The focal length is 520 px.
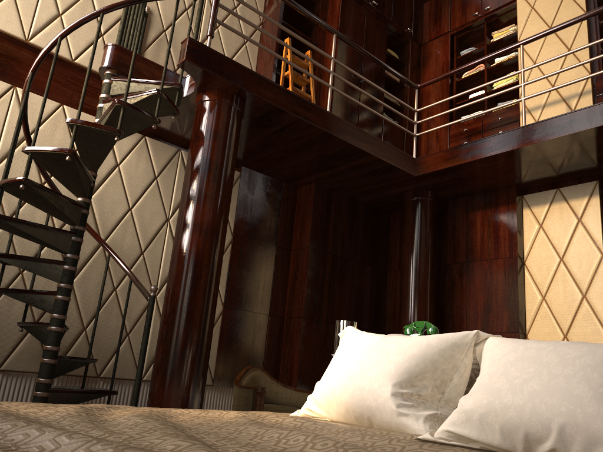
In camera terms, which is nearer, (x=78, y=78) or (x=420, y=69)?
(x=78, y=78)

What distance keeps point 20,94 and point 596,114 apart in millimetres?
3736

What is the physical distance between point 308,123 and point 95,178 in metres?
1.46

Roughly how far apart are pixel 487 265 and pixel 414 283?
619 mm

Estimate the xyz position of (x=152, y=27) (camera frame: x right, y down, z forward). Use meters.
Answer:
(-1.18, -1.57, 4.13)

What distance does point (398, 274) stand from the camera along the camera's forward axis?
5079mm

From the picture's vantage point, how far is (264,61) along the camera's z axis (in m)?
4.71

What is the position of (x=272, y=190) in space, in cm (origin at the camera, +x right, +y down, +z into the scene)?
(-26, -31, 469)

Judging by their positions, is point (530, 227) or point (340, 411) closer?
point (340, 411)

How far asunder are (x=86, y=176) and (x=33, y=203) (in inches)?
12.1

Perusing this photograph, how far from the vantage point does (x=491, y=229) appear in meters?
4.45

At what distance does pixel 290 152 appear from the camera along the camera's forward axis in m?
4.14

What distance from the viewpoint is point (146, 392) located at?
368 cm

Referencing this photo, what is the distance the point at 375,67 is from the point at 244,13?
1.41 m

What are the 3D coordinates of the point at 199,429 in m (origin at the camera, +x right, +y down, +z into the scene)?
(-0.21, 0.41, 1.06)

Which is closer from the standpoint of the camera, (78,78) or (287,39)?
(78,78)

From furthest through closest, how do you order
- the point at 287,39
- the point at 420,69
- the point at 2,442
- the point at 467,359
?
the point at 420,69
the point at 287,39
the point at 467,359
the point at 2,442

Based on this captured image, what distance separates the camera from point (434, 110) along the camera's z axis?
17.9 ft

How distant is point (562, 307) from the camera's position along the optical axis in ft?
12.9

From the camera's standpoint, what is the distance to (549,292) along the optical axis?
404cm

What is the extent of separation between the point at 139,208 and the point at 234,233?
0.84 metres

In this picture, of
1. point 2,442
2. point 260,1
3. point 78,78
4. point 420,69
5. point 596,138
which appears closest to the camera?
point 2,442

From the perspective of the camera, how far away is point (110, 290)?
3.60 m
